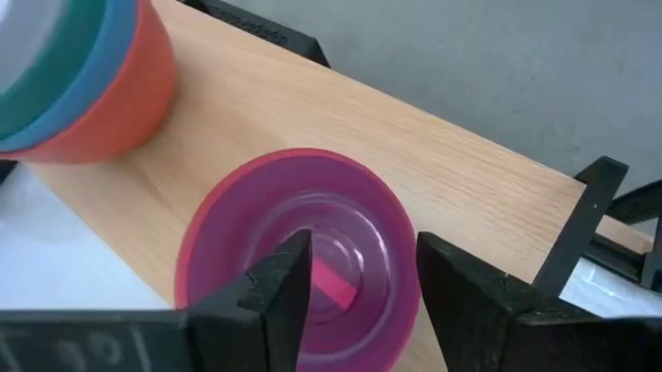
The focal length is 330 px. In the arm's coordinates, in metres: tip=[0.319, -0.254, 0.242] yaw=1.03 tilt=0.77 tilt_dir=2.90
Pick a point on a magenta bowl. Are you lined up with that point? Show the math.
Magenta bowl: pixel (238, 227)
Where the gripper would land if it went straight down: (391, 267)
Error right in the picture ≈ -0.082 m
Error up in the picture ≈ 0.023 m
Picture right, in the arm's axes = (cos(yaw), sin(yaw)) = (cos(1.03), sin(1.03)) = (0.515, 0.857)
Picture up, in the arm's axes = (-sin(yaw), cos(yaw)) = (-0.857, 0.515)
Move = error right · picture right + error up · picture up = -0.082 · (0.515, 0.857) + 0.023 · (-0.857, 0.515) = (-0.062, -0.058) m
Target = tip + move = (0.319, -0.254) + (-0.062, -0.058) = (0.257, -0.312) m
Length of the move = √((-0.062)² + (-0.058)²) = 0.085 m
Lined up (within 0.02 m)? 0.085 ≥ 0.02, so no
